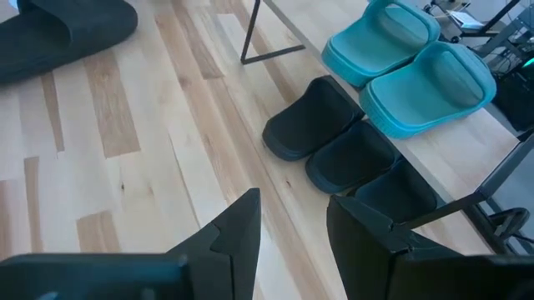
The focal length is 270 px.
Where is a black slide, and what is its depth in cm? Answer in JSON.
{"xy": [323, 112], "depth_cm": 47.1}
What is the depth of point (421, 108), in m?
0.320
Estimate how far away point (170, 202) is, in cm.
36.2
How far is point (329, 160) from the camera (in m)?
0.427
